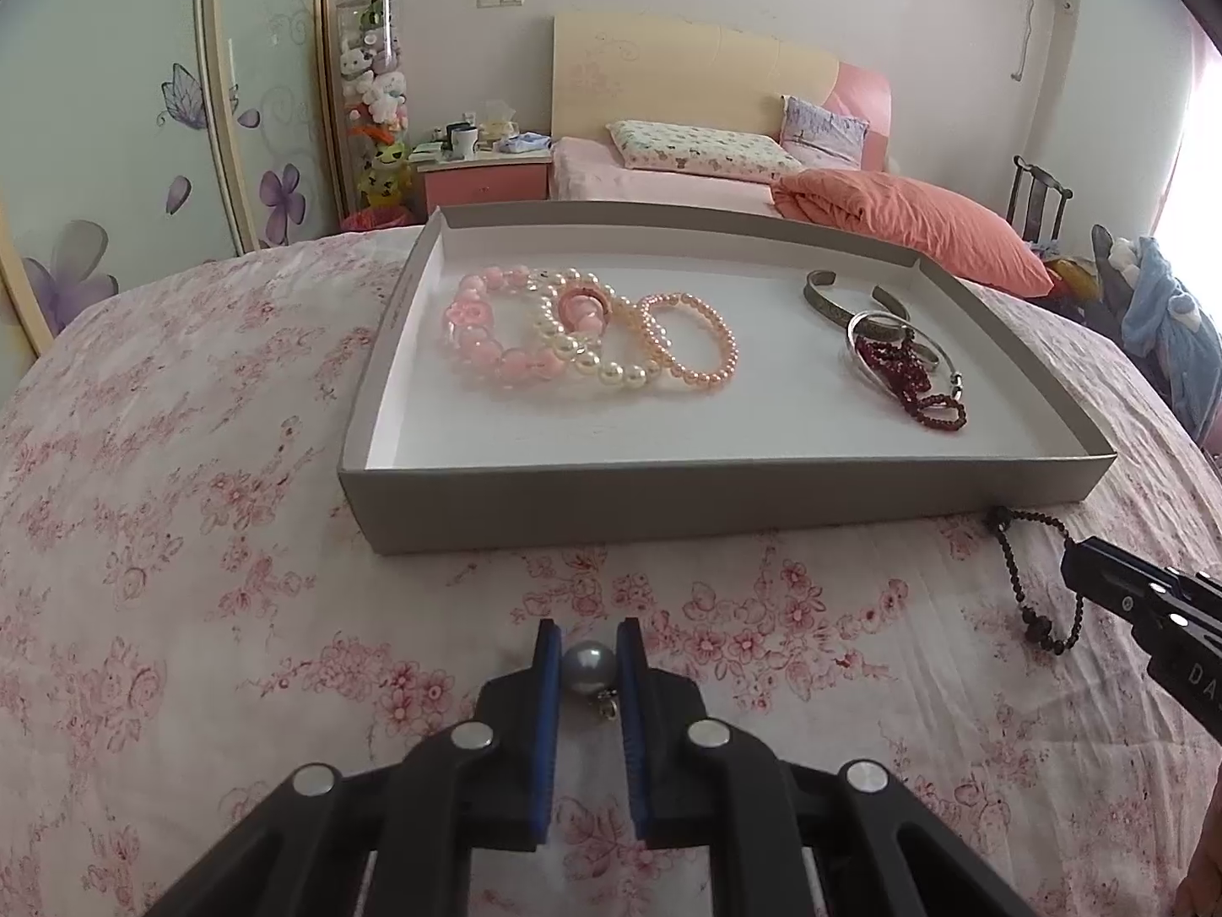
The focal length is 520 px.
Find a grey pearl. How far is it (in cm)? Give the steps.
Pixel: (588, 665)
Opposite edges: (588, 641), (588, 697)
Apparent size = 697 − 641 = 56 px
Real size ≈ 1.3 cm
Distance from the camera = focal length × real size ÷ apparent size = 520 × 1.3 ÷ 56 = 12.1 cm
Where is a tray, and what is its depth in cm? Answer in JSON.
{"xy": [710, 444], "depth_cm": 17.8}
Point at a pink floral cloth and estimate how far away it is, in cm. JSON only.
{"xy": [157, 612], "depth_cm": 12.1}
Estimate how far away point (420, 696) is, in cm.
11.8
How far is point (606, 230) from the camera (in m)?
0.262
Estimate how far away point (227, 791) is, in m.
0.093
